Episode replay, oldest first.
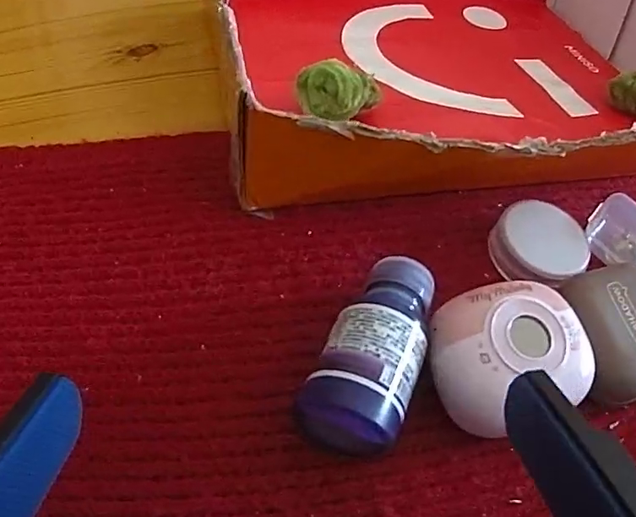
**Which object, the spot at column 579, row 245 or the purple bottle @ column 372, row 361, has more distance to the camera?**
spot at column 579, row 245

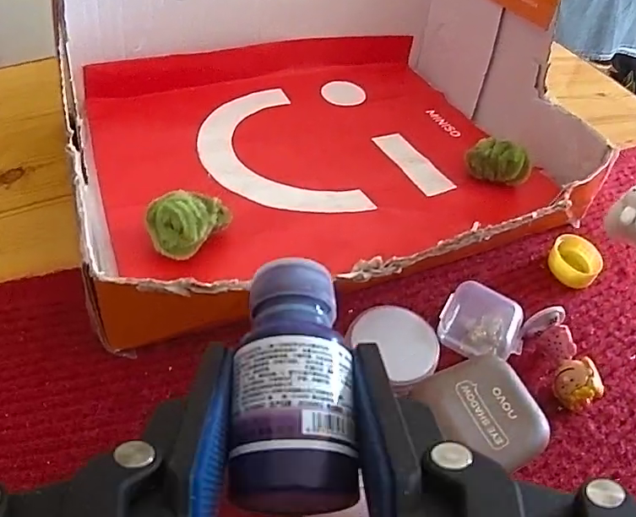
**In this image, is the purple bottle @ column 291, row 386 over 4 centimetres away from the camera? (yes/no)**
Yes

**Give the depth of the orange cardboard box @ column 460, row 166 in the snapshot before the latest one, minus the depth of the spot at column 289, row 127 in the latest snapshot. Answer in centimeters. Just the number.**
-13.7

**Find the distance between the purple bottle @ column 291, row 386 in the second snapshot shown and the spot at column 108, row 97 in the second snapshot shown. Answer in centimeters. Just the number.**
27.1

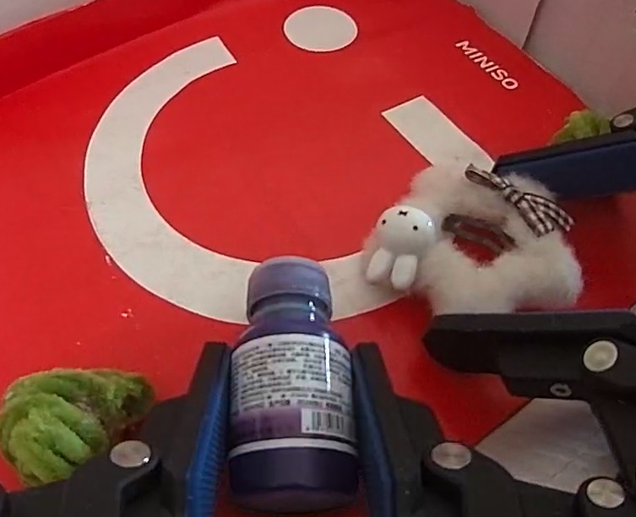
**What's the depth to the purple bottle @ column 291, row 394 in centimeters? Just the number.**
9.9

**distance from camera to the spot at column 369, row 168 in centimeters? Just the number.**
16.6

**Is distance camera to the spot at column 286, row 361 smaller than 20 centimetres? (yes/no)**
Yes

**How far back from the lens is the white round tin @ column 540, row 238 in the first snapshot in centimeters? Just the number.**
17.0

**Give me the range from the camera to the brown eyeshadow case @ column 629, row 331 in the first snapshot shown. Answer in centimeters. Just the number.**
14.0

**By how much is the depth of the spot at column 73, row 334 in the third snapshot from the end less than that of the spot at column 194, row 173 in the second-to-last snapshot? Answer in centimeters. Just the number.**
12.4

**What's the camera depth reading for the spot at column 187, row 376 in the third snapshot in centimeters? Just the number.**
12.4

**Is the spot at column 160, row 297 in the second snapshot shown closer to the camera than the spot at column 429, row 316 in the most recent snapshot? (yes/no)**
No

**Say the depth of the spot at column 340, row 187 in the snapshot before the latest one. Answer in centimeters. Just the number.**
27.2

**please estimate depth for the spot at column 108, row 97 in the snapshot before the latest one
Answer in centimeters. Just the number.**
30.0

